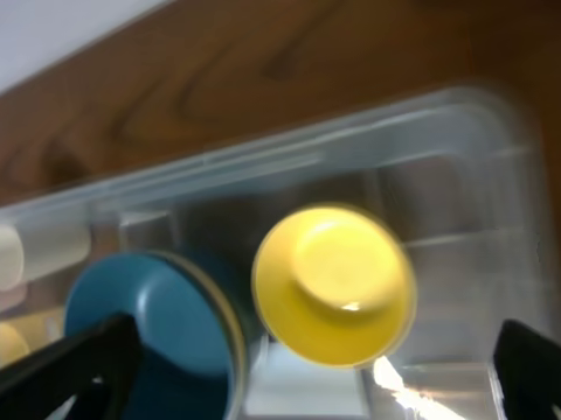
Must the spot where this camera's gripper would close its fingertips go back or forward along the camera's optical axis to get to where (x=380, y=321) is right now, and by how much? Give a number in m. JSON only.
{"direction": "forward", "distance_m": 0.190}

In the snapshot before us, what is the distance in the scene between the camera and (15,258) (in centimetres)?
42.1

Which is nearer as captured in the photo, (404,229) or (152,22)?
(404,229)

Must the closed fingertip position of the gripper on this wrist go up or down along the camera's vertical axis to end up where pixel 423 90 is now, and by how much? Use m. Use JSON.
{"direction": "up", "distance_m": 0.127}

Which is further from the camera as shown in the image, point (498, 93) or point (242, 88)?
point (242, 88)

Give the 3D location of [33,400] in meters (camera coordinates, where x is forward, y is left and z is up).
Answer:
(0.065, 0.040, -0.031)

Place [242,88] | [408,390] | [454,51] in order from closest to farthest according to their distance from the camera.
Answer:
[454,51] < [408,390] < [242,88]

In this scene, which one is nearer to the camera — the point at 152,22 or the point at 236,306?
the point at 236,306

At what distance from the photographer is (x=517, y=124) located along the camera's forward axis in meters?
0.258

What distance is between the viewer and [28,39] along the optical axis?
0.388 meters

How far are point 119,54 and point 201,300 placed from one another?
28.4cm

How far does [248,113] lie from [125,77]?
5.92 inches

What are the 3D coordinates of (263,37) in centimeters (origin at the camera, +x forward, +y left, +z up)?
(33.5, 1.4, 15.2)

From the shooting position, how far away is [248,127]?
350 millimetres

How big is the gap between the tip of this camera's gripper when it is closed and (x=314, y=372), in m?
0.275

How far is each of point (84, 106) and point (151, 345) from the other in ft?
0.877

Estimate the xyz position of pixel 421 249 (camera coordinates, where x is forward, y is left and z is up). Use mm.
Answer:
(294, -113, -31)

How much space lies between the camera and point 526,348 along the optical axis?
77 mm

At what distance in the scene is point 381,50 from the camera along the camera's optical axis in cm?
29.4

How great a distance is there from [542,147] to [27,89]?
538 mm

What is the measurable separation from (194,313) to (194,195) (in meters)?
0.113

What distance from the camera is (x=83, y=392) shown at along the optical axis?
0.268 feet

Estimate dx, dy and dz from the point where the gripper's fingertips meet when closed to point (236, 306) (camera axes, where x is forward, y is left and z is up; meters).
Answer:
(0.193, 0.040, -0.038)

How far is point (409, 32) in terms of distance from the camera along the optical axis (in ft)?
0.929

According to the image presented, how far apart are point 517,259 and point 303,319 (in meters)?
0.169

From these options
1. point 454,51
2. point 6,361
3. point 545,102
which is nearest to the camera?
point 545,102

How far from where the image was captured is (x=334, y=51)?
1.017 feet
